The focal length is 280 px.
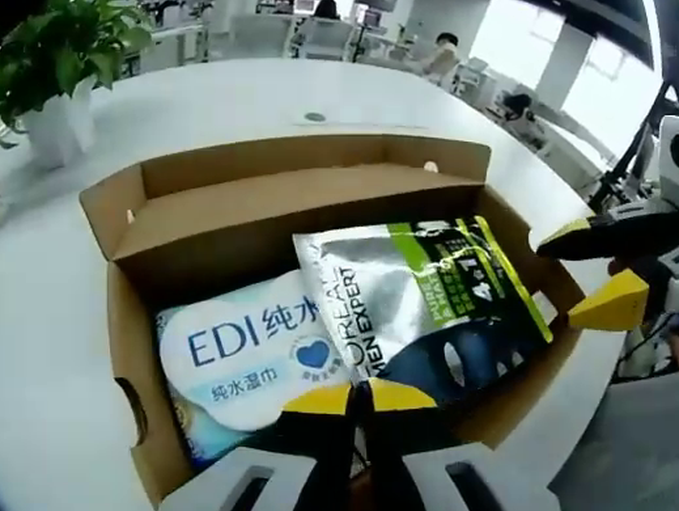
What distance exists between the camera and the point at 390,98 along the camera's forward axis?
0.627 metres

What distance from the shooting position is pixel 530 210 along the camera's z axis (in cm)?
40.7

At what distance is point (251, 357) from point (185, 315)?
0.145 ft

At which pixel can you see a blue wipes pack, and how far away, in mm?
(242,351), 123 mm

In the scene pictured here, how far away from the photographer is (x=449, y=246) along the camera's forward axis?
0.181 meters

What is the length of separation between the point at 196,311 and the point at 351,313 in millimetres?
83

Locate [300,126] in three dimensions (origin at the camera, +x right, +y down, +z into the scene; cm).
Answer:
(-6.5, -20.9, 41.4)

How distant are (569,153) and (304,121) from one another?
2205mm

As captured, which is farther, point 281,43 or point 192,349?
point 281,43

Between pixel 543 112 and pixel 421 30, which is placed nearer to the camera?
pixel 543 112

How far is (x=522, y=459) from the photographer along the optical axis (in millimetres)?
147

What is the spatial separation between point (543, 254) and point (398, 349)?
0.131m

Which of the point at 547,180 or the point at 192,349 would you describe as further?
the point at 547,180

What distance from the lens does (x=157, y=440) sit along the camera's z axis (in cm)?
7.8

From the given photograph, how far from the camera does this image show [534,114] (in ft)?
11.451

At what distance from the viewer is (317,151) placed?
0.298 m

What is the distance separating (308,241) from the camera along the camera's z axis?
0.162m

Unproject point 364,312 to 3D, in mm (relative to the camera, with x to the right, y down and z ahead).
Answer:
(13, 30, 144)
